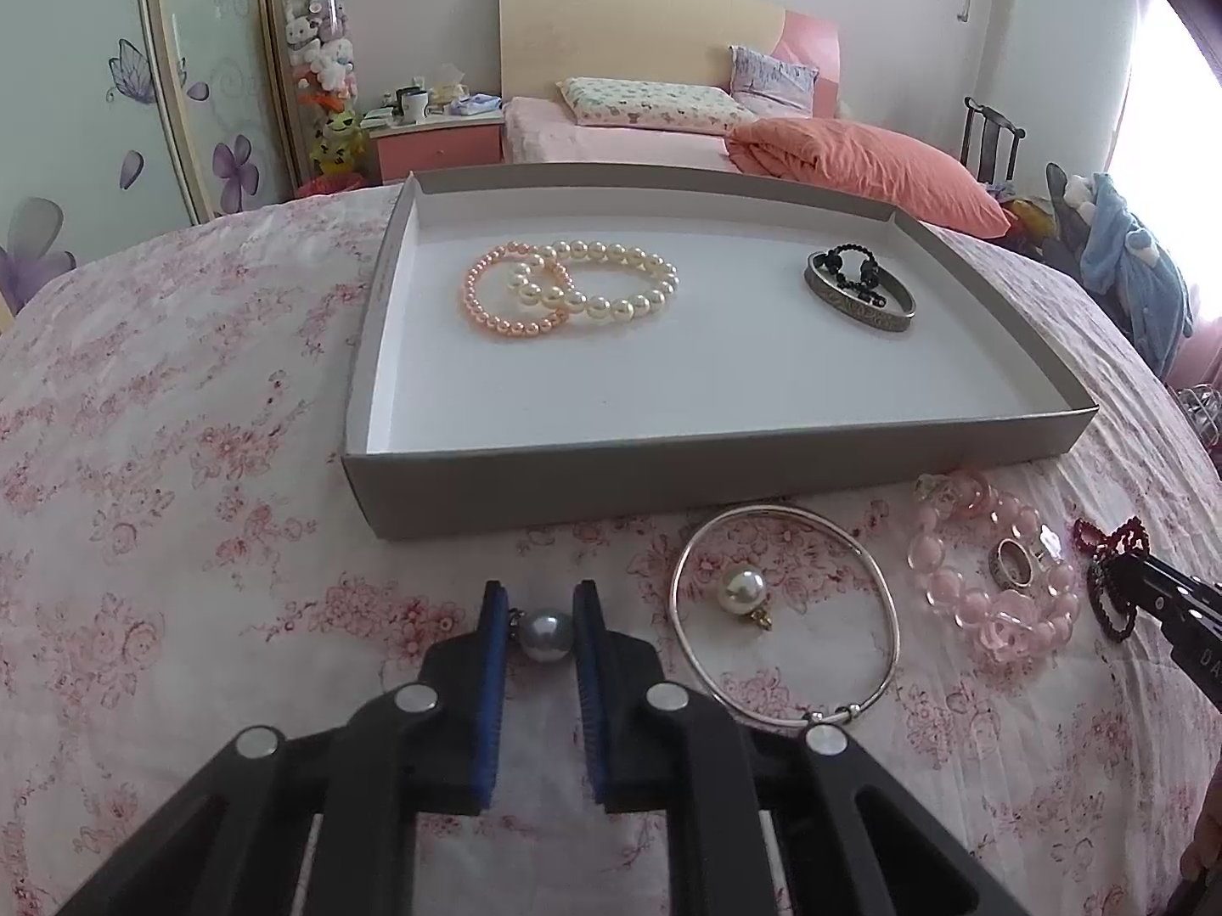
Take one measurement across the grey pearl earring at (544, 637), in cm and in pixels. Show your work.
Real size ≈ 1.3 cm
Edge pixels: (544, 609), (544, 664)
Size in the image = 664 - 609 = 55 px
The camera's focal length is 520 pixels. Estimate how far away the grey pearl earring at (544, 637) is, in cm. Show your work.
Distance from the camera = focal length * real size / size in the image = 520 * 1.3 / 55 = 12.3 cm
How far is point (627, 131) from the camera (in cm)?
135.5
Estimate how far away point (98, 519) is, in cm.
14.1
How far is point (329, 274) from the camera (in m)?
0.235
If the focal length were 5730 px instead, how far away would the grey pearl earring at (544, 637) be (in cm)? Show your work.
Distance from the camera = focal length * real size / size in the image = 5730 * 1.3 / 55 = 135.4 cm
